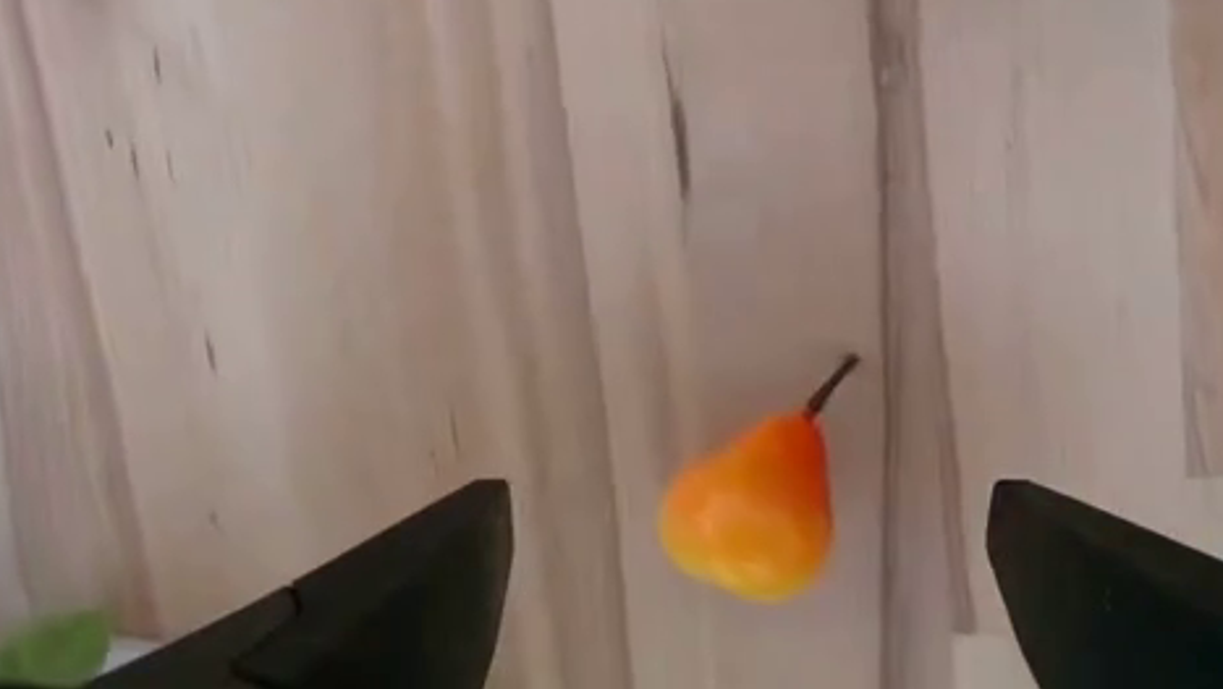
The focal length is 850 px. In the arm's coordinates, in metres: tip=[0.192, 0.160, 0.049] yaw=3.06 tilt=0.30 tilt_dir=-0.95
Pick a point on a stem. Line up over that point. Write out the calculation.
Stem: at (849, 360)
Going straight down, the gripper lands at: (785, 455)
Offset right in the picture ≈ 0.012 m
Offset up in the picture ≈ 0.016 m
Picture right, in the arm's axes = (cos(yaw), sin(yaw)) = (cos(3.06), sin(3.06)) = (-0.997, 0.082)
Picture up, in the arm's axes = (-sin(yaw), cos(yaw)) = (-0.082, -0.997)
Move = offset right · picture right + offset up · picture up = 0.012 · (-0.997, 0.082) + 0.016 · (-0.082, -0.997) = (-0.013, -0.015) m
Goal = tip + move = (0.192, 0.160) + (-0.013, -0.015) = (0.179, 0.145) m
Length of the move = √((-0.013)² + (-0.015)²) = 0.01985 m
Lined up already (within 0.02 m)? 0.01985 < 0.02, so yes
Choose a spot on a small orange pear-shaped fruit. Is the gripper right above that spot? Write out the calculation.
Small orange pear-shaped fruit: at (745, 509)
Going straight down, the gripper lands at: (785, 455)
Offset right in the picture ≈ -0.006 m
Offset up in the picture ≈ -0.010 m
Picture right, in the arm's axes = (cos(yaw), sin(yaw)) = (cos(3.06), sin(3.06)) = (-0.997, 0.082)
Picture up, in the arm's axes = (-sin(yaw), cos(yaw)) = (-0.082, -0.997)
Move = offset right · picture right + offset up · picture up = -0.006 · (-0.997, 0.082) + (-0.010) · (-0.082, -0.997) = (0.007, 0.009) m
Goal = tip + move = (0.192, 0.160) + (0.007, 0.009) = (0.199, 0.169) m
Length of the move = √(0.007² + 0.009²) = 0.011 m
Lined up (within 0.02 m)? 0.011 < 0.02, so yes
